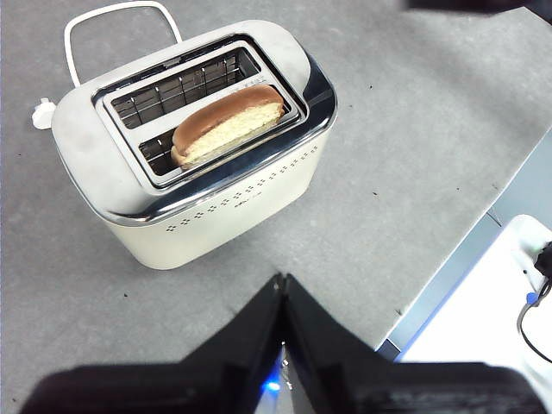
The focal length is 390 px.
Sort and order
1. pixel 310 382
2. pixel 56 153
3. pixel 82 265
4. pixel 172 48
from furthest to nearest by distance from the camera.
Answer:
pixel 56 153 → pixel 82 265 → pixel 172 48 → pixel 310 382

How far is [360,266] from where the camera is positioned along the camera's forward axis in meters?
0.510

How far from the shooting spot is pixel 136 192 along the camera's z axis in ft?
1.051

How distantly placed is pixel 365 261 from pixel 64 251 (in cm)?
37.3

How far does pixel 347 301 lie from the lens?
1.610 ft

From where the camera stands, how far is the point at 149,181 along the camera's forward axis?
32.5cm

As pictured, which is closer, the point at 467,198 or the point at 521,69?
the point at 467,198

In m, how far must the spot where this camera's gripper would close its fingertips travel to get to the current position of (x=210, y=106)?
0.248

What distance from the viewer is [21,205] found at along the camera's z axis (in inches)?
19.22

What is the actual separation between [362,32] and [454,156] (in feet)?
0.871

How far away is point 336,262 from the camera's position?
0.508m

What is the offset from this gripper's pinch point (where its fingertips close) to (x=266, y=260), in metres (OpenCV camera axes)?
(-0.021, 0.039, 0.375)

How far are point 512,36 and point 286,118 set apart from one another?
58.2cm

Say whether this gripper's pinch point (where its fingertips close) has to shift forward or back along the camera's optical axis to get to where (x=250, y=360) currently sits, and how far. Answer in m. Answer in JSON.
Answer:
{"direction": "back", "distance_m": 0.044}

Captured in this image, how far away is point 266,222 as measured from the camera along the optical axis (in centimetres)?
51.8

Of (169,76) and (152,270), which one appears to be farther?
(152,270)

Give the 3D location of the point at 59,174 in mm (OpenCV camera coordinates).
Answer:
(-289, -42, 510)

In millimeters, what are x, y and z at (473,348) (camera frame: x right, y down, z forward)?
(237, 175, 488)

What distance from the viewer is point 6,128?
1.726 ft

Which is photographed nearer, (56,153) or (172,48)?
(172,48)

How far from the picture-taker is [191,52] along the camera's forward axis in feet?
1.265

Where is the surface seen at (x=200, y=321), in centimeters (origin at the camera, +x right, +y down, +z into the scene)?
(-9.6, 13.4, 46.0)

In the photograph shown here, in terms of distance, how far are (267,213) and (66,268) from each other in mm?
246

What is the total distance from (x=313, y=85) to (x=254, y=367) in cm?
34.4

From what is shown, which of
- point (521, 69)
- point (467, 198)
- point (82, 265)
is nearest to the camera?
point (82, 265)

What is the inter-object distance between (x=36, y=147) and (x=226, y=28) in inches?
12.20

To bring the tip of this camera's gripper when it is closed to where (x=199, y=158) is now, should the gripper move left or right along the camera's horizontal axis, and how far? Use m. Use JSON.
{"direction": "left", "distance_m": 0.072}
